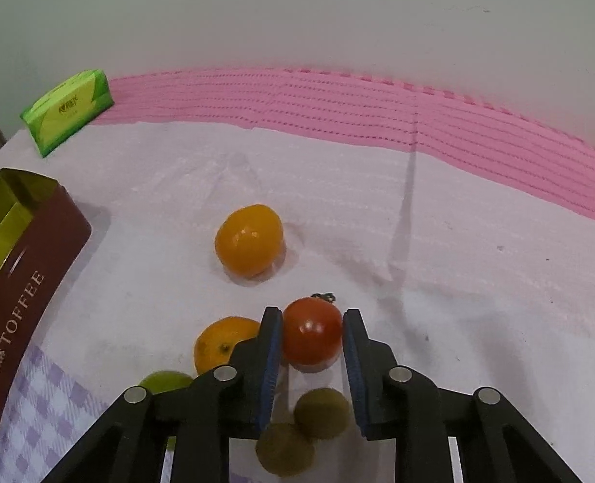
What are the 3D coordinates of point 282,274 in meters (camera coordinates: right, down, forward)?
(-0.008, 0.019, 0.167)

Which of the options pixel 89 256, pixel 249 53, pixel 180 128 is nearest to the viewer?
pixel 89 256

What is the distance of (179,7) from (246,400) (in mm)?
460

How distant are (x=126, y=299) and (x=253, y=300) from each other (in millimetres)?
81

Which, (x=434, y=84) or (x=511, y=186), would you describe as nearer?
(x=511, y=186)

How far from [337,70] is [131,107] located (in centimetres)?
27.2

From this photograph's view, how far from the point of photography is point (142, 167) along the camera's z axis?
23.7 centimetres

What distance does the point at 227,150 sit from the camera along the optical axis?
240 mm

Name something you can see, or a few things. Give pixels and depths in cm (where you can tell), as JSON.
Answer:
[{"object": "green tomato", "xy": [164, 381], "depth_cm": 10.9}, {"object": "red tomato", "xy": [313, 334], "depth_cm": 10.8}, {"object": "tin", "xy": [4, 300]}]

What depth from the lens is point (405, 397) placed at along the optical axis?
0.222 ft

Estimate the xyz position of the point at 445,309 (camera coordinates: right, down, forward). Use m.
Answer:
(0.078, 0.036, 0.142)

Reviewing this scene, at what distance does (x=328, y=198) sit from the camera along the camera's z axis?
198 millimetres

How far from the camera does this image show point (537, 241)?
0.169 metres

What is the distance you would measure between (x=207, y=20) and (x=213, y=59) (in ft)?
0.205

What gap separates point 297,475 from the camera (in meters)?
0.103

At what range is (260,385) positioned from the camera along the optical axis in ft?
0.250

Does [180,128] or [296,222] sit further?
[180,128]

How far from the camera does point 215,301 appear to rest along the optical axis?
0.522ft
